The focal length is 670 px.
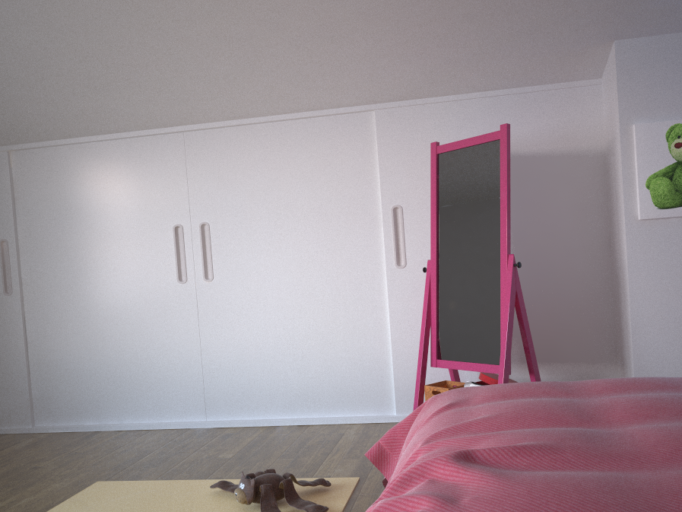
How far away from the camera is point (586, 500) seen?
3.71ft

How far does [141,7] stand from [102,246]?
168cm

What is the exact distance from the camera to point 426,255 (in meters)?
3.67

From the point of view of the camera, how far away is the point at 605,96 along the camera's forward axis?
3.41 meters

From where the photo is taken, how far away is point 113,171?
407 centimetres

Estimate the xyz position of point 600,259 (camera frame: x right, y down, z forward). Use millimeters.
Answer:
(1359, 20, 3495)

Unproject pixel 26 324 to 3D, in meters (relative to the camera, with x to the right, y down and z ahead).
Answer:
(-1.94, 0.42, 4.19)

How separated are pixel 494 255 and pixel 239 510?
5.16 feet

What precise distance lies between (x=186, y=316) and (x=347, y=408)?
1087mm

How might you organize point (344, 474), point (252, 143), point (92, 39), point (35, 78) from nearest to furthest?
point (344, 474), point (92, 39), point (35, 78), point (252, 143)

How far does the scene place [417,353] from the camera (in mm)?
3687

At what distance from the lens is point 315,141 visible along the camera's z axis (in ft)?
12.5

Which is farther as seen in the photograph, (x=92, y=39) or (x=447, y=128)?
(x=447, y=128)

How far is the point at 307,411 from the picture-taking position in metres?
3.83

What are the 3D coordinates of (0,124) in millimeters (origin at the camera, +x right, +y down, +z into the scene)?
(-1914, -737, 3878)

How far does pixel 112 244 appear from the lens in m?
4.07

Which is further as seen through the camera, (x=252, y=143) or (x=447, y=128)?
(x=252, y=143)

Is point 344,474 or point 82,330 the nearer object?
point 344,474

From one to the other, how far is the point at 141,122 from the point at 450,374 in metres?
2.23

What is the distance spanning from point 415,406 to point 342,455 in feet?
1.47

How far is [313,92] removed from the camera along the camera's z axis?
358cm

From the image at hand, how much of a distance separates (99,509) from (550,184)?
2636mm

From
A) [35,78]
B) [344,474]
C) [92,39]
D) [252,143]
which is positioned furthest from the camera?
[252,143]
